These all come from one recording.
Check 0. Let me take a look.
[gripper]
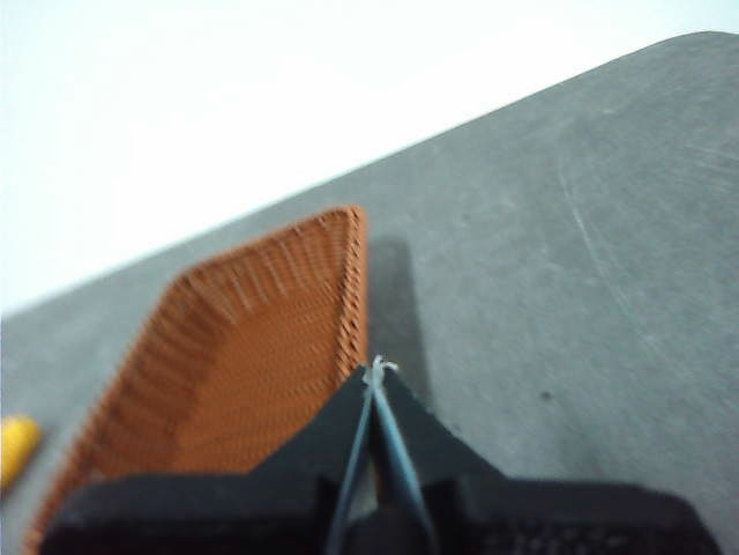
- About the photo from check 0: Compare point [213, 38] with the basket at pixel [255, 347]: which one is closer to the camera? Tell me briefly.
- Should be the basket at pixel [255, 347].
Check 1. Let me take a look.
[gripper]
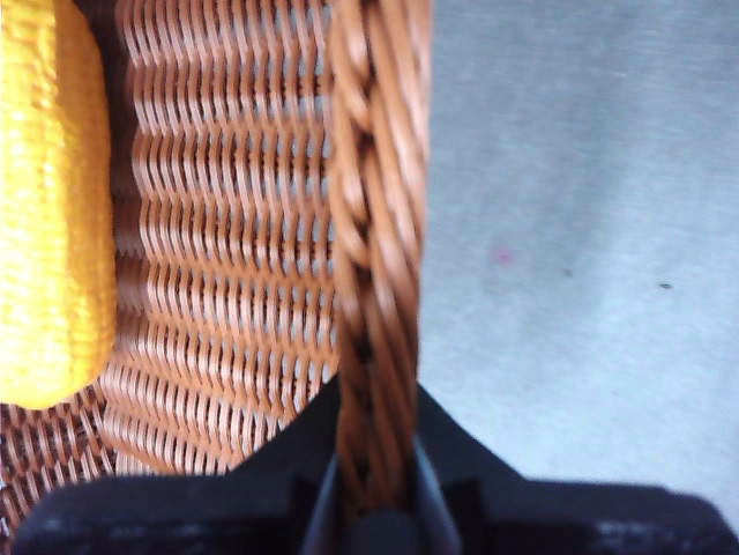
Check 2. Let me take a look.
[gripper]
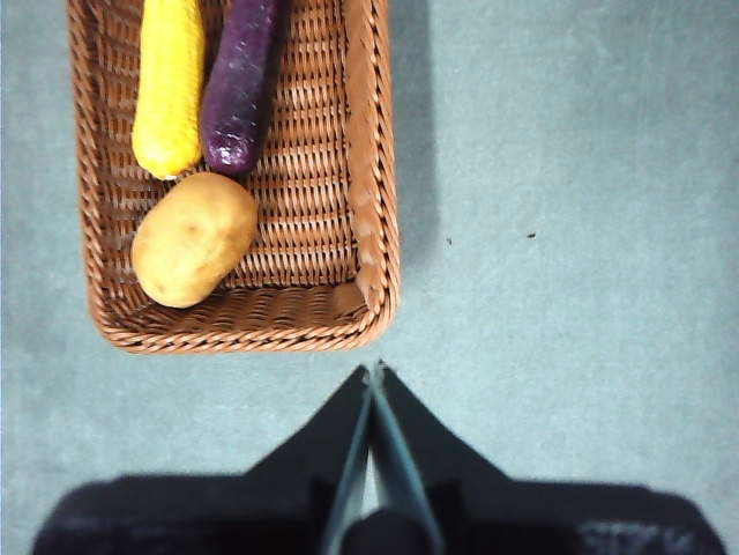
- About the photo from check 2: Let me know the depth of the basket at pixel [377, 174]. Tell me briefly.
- About 29.1cm from the camera.
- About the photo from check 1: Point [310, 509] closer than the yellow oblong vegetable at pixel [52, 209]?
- Yes
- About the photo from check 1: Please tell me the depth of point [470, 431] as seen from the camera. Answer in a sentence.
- It's 32.9cm away.
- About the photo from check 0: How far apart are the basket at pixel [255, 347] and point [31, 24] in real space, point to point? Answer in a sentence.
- That's roughly 52.0cm.
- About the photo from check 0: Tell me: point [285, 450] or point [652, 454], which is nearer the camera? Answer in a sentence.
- That would be point [285, 450].
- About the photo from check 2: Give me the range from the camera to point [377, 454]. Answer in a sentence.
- That's 11.5cm.
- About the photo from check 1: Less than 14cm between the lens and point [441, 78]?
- No
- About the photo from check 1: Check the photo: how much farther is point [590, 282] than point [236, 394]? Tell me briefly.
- About 11.8cm.
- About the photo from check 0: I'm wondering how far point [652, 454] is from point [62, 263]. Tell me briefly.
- Around 83.1cm, point to point.
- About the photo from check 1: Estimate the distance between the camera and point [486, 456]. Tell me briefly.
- 8.8cm.
